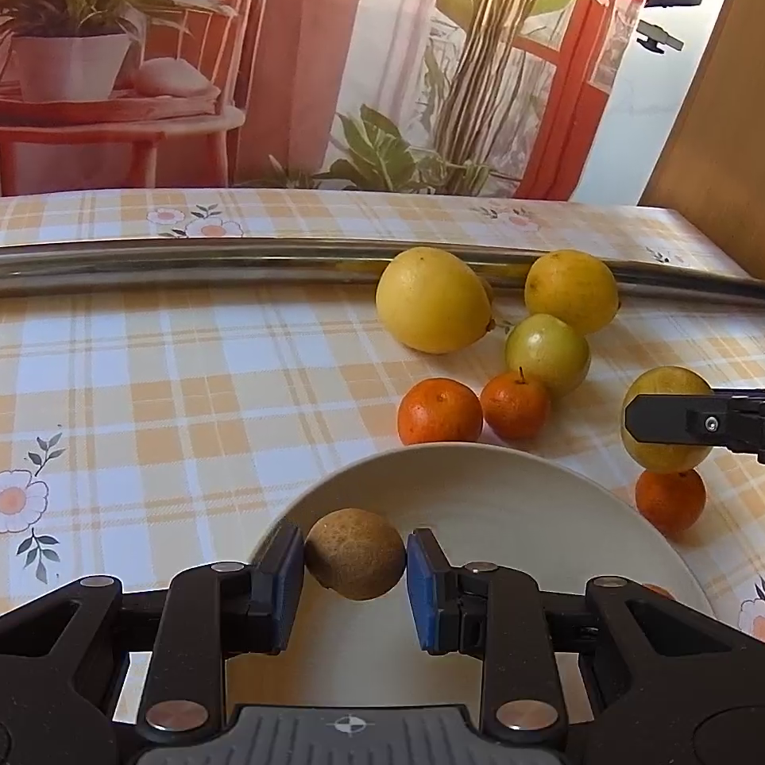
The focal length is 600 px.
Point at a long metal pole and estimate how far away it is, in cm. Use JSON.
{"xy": [94, 265], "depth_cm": 29.7}
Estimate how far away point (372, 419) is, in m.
0.288
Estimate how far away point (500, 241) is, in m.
0.461
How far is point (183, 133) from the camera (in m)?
0.659
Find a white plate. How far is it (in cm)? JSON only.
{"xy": [514, 509], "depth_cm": 24.9}
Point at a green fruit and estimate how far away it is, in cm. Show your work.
Position in the image: (545, 348)
Endpoints: (512, 330), (585, 376)
Apparent size = √((585 − 512)² + (376 − 330)²) = 86 px
Real size ≈ 4.7 cm
Depth = focal length × real size ÷ apparent size = 600 × 4.7 ÷ 86 = 32.8 cm
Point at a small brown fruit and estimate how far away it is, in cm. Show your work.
Position in the image: (355, 552)
Endpoints: (355, 508), (355, 600)
Apparent size = 600 − 508 = 92 px
Real size ≈ 2.3 cm
Depth = focal length × real size ÷ apparent size = 600 × 2.3 ÷ 92 = 15.0 cm
